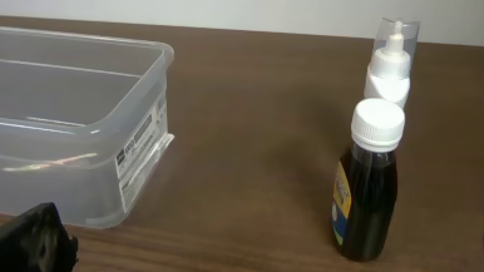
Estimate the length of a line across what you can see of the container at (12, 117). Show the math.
Actual size ≈ 15.6 cm
Edges: (3, 212), (21, 29)
Size in pixels = √((21 − 3)² + (212 − 29)²) = 184 px
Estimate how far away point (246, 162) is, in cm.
37.1
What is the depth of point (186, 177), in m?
0.353
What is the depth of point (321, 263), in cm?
28.1
